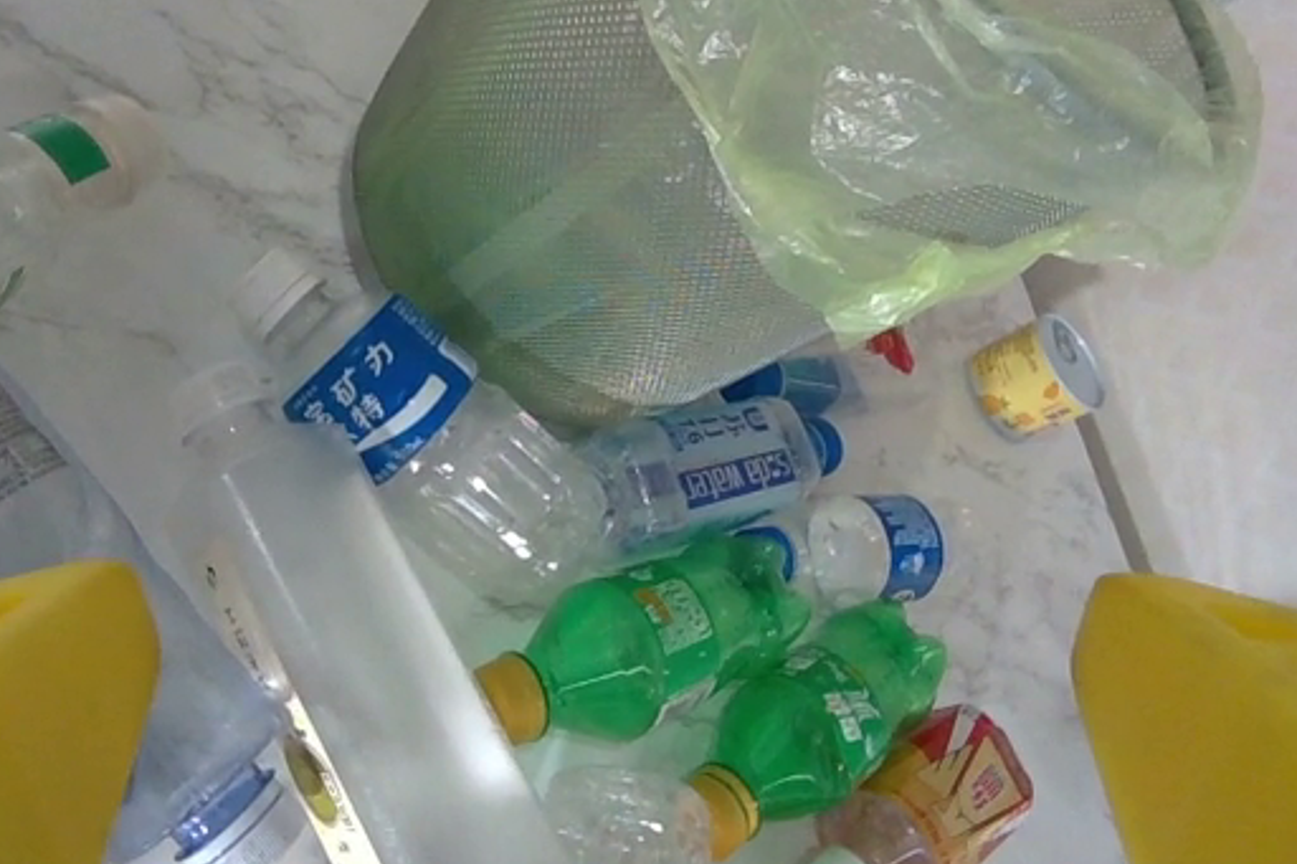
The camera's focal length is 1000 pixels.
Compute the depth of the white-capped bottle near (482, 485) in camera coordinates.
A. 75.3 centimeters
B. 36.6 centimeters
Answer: B
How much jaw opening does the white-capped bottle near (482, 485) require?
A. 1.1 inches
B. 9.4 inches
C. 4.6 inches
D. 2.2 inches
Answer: D
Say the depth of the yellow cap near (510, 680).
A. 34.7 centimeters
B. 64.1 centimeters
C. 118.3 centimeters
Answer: A
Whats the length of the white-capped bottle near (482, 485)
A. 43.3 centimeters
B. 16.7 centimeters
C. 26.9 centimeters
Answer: B
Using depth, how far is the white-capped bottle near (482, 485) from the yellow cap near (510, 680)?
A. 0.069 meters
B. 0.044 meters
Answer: A
